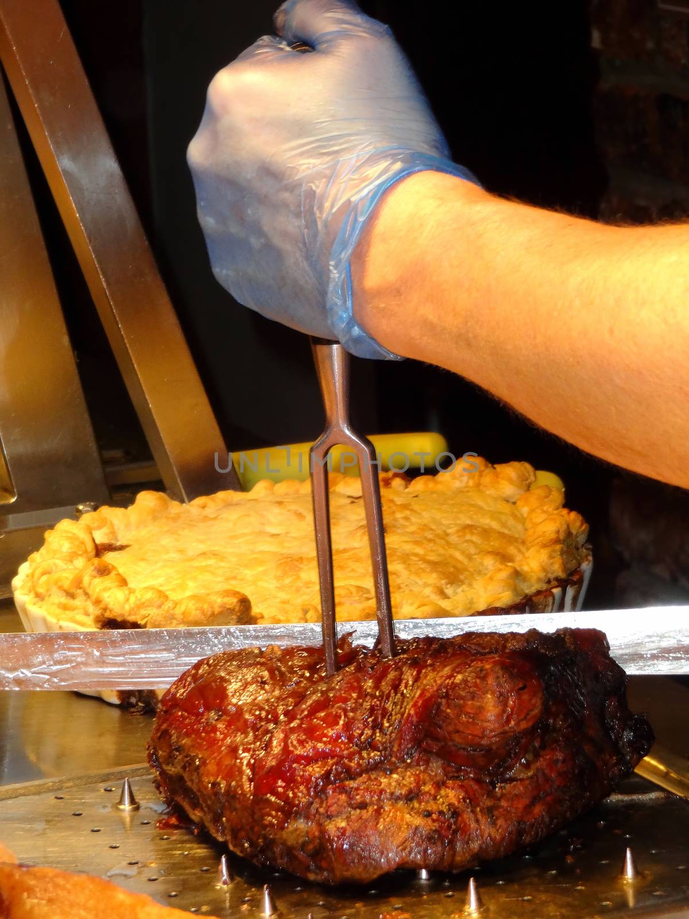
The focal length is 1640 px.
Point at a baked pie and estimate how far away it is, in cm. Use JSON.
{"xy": [279, 569], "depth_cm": 74.0}
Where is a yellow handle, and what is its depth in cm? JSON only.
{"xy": [341, 459], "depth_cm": 92.0}
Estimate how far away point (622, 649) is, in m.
0.604
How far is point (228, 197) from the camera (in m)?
0.588
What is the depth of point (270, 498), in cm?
83.7
